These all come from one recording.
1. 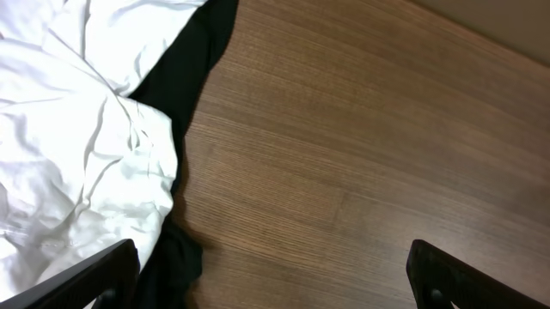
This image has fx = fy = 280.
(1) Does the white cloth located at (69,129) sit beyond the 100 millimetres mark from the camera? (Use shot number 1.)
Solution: Yep.
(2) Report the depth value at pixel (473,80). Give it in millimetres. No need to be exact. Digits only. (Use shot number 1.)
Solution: 391
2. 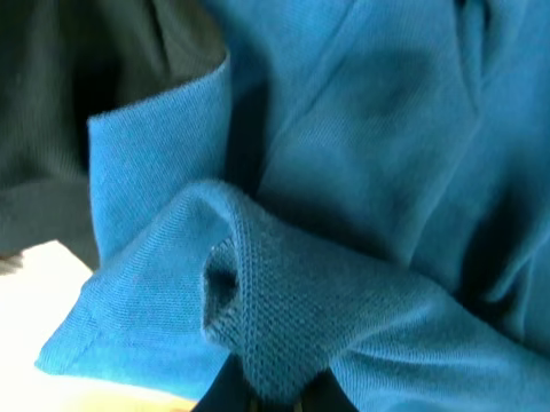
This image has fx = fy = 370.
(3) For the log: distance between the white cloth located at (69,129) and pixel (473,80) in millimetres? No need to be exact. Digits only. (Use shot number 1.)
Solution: 497
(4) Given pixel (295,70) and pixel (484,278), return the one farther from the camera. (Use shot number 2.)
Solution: pixel (484,278)
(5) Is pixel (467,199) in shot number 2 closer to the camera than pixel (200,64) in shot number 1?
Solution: Yep.
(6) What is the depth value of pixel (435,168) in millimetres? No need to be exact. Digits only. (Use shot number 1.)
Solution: 364
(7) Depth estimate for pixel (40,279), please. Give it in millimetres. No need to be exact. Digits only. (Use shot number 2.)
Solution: 212
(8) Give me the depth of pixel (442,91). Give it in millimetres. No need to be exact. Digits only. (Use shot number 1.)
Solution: 379
